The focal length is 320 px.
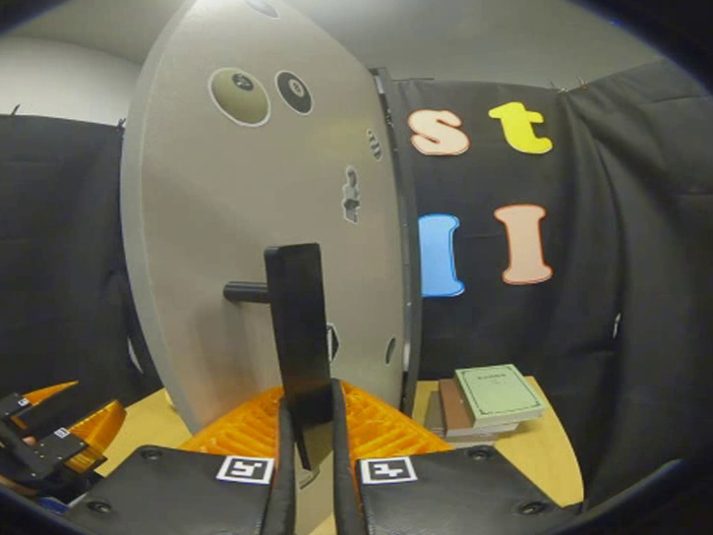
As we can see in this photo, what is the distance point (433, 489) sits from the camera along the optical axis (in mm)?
60

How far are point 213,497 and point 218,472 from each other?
0.011m

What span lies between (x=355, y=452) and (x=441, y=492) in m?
0.035

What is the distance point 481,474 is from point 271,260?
0.328ft

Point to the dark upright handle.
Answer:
(296, 336)

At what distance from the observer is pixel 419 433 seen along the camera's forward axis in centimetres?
9.7

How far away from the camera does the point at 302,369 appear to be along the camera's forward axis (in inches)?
4.48

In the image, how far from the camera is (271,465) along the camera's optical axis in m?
0.069

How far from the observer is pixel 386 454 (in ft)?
0.278

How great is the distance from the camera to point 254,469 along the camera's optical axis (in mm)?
66

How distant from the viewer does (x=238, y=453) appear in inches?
3.13

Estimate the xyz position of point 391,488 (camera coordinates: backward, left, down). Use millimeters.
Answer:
(-61, -11, 62)

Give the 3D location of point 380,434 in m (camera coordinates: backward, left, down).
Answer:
(-0.097, -0.010, 0.066)

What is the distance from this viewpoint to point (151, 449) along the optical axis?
63 millimetres
